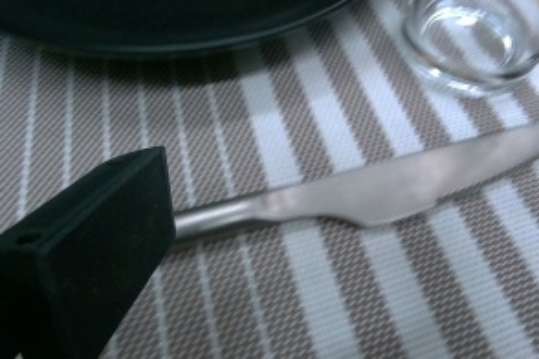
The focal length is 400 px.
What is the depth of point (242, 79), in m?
0.157
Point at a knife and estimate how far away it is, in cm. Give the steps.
Location: (382, 185)
Edges: (376, 165), (390, 222)
Apparent size = √((390 - 376)² + (222 - 165)²) = 59 px
Real size ≈ 1.9 cm
Distance = focal length · real size / apparent size = 400 · 1.9 / 59 = 12.9 cm
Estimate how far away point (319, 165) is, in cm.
13.7
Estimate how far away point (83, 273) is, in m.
0.059
